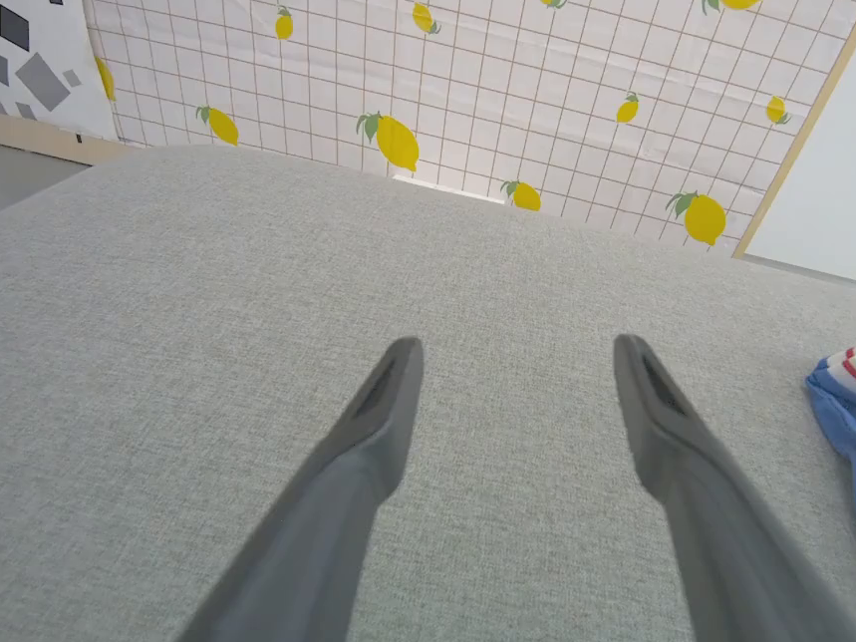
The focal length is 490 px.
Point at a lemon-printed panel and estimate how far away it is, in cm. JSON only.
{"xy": [509, 75], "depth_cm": 79.6}
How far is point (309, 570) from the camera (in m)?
0.061
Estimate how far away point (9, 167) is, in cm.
95.2
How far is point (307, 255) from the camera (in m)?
0.290
